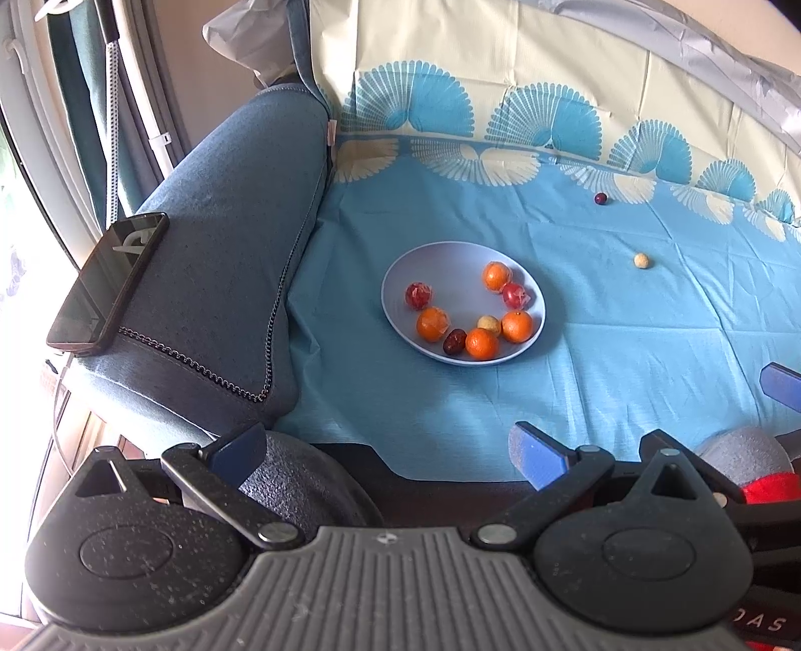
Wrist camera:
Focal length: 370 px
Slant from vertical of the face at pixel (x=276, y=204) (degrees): 23°
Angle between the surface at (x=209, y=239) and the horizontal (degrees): 37°
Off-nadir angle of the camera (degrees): 39°
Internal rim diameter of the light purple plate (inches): 7.1 in
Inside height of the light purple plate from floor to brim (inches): 0.8 in
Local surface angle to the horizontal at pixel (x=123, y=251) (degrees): 5°
